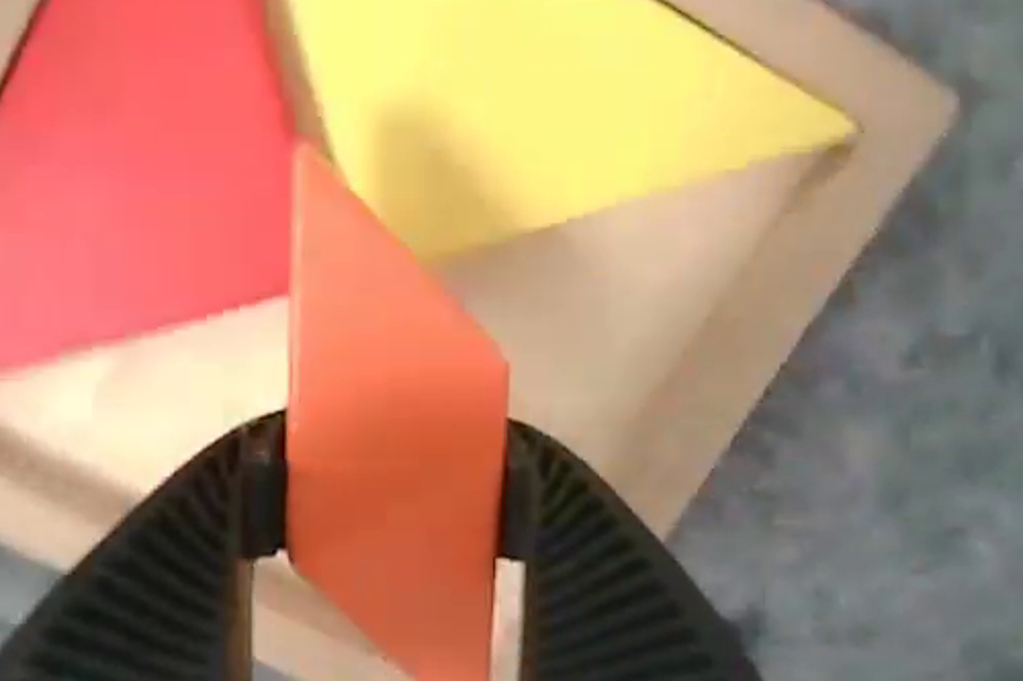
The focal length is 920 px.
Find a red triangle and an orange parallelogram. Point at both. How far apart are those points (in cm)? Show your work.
Red triangle: pixel (113, 195), depth ~ 12.1 cm
Orange parallelogram: pixel (389, 418), depth ~ 10.8 cm
Difference in the image plane ~ 4.6 cm
Depth difference = 12.1 - 10.8 = 1.3 cm
Distance = sqrt(difference in the image plane**2 + depth difference**2) = sqrt(4.6**2 + 1.3**2) = 4.8 cm
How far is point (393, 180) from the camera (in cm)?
12.3
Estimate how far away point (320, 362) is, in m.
0.106
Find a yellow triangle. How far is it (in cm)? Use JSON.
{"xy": [481, 72], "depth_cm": 12.0}
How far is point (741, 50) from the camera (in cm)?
12.3
